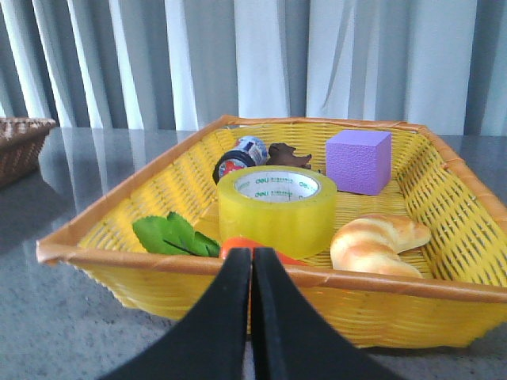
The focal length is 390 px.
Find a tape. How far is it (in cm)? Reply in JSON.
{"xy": [276, 207], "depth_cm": 31.1}
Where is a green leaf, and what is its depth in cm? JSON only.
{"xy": [174, 235], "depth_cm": 28.1}
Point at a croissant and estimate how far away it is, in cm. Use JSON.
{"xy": [379, 241], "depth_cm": 28.4}
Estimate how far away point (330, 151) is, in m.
0.45
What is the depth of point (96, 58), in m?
0.80
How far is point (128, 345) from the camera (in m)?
0.26
